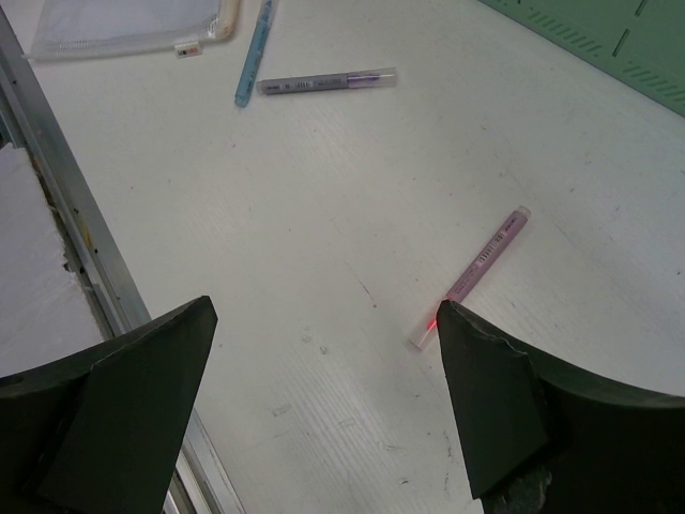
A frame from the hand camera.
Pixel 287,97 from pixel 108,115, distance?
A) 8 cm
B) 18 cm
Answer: B
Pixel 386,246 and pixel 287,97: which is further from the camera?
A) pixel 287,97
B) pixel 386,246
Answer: A
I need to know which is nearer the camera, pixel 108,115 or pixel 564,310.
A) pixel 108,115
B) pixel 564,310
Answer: B
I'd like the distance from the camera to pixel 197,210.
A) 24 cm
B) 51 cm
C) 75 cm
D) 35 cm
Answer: D
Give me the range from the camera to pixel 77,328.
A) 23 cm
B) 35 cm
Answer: B
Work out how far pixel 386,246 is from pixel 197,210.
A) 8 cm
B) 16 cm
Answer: B
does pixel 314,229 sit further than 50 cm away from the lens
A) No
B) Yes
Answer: A
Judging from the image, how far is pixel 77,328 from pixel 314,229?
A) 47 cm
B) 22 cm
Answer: B
